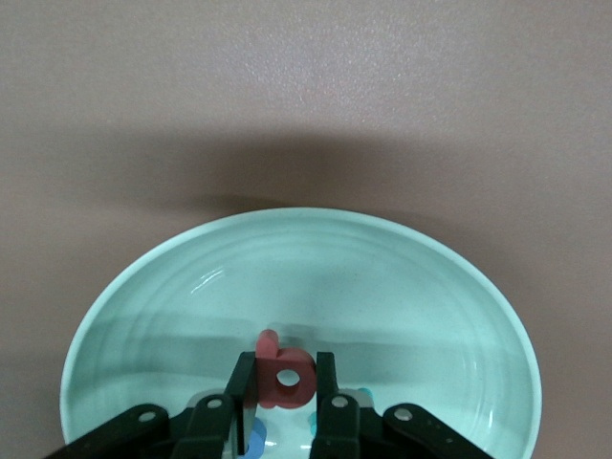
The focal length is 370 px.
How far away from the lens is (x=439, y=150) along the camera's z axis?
14.5cm

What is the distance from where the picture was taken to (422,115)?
141 millimetres

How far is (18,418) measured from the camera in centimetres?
18.0

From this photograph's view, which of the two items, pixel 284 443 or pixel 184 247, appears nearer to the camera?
pixel 184 247

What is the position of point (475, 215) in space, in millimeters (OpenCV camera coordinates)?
(69, -7, 153)

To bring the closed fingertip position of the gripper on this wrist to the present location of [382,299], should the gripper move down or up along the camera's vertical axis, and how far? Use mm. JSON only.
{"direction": "up", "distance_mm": 34}

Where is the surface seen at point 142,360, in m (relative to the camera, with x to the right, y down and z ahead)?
(-0.072, 0.055, 0.160)

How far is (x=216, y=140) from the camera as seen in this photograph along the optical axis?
0.465 ft

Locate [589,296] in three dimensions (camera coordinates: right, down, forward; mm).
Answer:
(127, 29, 166)

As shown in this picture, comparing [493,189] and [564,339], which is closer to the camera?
[493,189]

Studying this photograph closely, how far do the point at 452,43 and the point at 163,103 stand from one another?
4.26 inches

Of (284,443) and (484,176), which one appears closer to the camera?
(484,176)

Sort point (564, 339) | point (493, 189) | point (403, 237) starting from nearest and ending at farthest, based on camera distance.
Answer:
point (403, 237)
point (493, 189)
point (564, 339)

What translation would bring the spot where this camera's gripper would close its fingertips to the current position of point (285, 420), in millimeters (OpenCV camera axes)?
(-1, 27, 13)

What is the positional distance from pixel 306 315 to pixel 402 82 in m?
0.10

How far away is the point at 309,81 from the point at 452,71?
0.174ft

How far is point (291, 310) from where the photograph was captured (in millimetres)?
159

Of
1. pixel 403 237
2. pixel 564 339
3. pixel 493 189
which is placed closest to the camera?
pixel 403 237

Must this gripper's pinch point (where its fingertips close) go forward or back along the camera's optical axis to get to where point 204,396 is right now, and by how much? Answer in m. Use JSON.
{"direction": "back", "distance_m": 0.037}

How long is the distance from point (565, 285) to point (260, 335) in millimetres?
137

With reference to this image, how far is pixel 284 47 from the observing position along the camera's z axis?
133 millimetres

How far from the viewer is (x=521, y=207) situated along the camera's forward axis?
0.15m

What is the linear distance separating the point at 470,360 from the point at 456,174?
81 mm

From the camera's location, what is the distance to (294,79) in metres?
0.14

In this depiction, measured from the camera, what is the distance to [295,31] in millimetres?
131

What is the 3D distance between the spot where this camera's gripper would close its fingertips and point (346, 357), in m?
0.03

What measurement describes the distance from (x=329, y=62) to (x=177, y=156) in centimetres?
6.7
